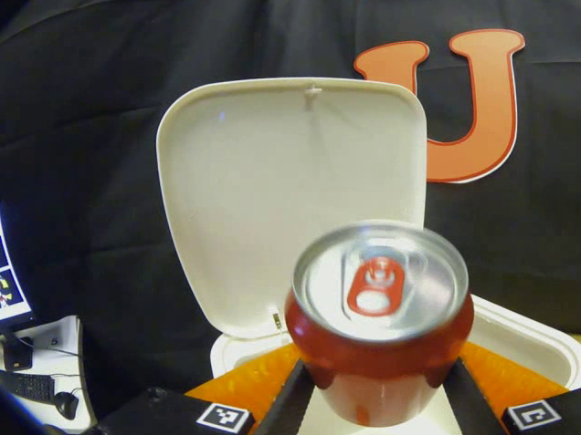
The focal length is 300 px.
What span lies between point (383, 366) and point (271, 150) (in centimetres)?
15.9

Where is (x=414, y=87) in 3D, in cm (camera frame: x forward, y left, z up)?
(40.6, -18.8, 25.0)

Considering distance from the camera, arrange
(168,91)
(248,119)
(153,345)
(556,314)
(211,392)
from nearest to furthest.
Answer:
(211,392) < (248,119) < (556,314) < (168,91) < (153,345)

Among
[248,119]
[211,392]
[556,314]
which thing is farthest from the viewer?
[556,314]

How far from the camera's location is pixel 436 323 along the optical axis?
0.223 ft

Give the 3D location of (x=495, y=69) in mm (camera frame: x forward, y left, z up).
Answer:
(295, -276, 256)

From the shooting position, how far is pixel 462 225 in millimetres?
395

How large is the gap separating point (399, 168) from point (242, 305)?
0.178m

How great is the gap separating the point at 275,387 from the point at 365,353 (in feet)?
0.158

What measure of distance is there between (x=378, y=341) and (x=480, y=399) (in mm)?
48

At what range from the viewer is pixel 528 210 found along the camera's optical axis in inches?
12.16

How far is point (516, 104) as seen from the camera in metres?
0.286

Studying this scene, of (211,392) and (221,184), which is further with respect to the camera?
(221,184)

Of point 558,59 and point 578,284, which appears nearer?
point 558,59

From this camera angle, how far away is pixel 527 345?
4.89 inches

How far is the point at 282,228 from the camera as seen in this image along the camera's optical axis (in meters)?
0.209

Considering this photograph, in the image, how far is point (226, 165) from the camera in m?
0.185

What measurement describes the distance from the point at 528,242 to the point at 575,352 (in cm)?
30.3

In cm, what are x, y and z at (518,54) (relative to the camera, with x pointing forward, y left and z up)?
(26.0, -29.9, 28.1)

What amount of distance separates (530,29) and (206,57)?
68.0 centimetres

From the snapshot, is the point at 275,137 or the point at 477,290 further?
the point at 477,290

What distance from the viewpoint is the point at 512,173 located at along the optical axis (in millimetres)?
316

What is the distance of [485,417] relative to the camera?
54 mm
